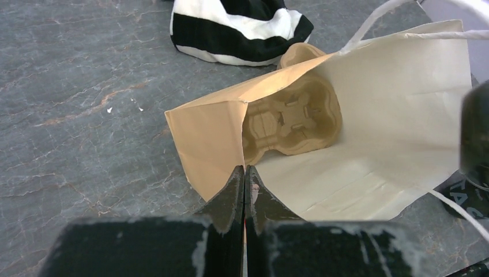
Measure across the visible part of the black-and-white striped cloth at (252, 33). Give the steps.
Physical size ≈ 28.4 cm
Edge pixels: (170, 33), (310, 33)
Size in pixels = 310 − 170 = 140 px
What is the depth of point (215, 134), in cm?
18.2
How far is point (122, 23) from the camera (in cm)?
48.2
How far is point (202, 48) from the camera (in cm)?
45.3
